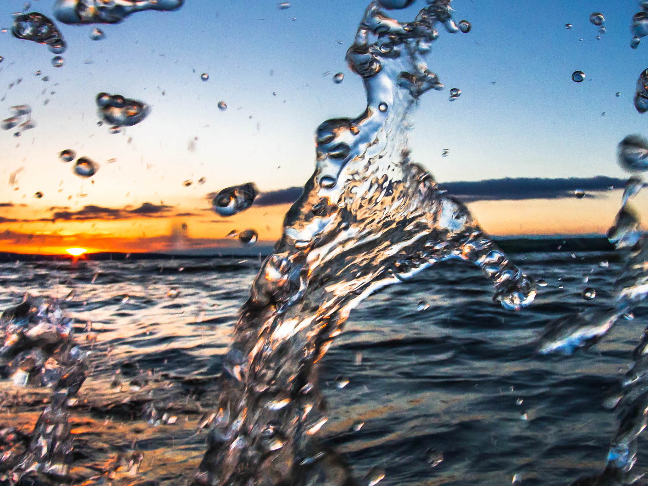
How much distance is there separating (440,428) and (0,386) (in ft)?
8.27

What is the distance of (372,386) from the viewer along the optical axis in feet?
13.1

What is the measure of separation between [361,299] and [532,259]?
473 inches

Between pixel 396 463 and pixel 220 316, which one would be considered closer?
pixel 396 463

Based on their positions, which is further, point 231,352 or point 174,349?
point 174,349

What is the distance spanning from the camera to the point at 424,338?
5339 mm

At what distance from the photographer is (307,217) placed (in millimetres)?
2596

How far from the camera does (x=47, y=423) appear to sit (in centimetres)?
332

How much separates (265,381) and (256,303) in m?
0.27

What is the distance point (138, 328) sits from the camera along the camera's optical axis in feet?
20.1

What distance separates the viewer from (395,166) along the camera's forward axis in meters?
2.86

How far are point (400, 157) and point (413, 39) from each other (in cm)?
55

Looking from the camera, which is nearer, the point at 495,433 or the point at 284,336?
the point at 284,336

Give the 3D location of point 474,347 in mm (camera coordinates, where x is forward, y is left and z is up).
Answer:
(4915, -1053, -717)

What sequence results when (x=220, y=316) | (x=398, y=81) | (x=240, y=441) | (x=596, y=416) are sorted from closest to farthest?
(x=240, y=441)
(x=398, y=81)
(x=596, y=416)
(x=220, y=316)

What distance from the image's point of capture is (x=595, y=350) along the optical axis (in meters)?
4.58

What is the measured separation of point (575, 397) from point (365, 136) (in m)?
1.87

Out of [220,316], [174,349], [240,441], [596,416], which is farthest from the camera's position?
[220,316]

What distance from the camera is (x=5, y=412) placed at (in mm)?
3588

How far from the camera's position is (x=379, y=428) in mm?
3239

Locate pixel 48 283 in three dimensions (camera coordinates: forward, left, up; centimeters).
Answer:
(937, 350, -52)

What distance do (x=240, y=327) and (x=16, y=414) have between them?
170 cm

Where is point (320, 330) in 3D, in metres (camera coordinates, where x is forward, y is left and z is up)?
(2.70, 0.01, -0.33)
